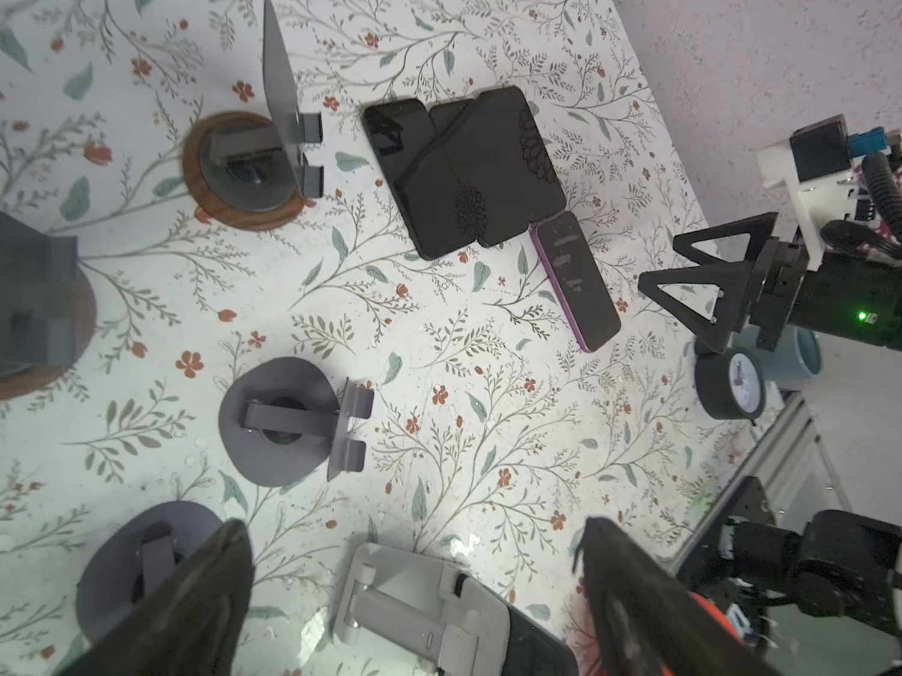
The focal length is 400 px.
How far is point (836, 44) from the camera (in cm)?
50.4
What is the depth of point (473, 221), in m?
0.41
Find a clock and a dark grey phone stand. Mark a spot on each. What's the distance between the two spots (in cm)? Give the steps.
Clock: pixel (727, 374), depth ~ 50.2 cm
Dark grey phone stand: pixel (282, 414), depth ~ 28.2 cm
Difference across the image ~ 48.0 cm
Depth difference = 50.2 - 28.2 = 22.0 cm
Distance = sqrt(difference across the image**2 + depth difference**2) = sqrt(48.0**2 + 22.0**2) = 52.8 cm
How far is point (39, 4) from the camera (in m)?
0.28
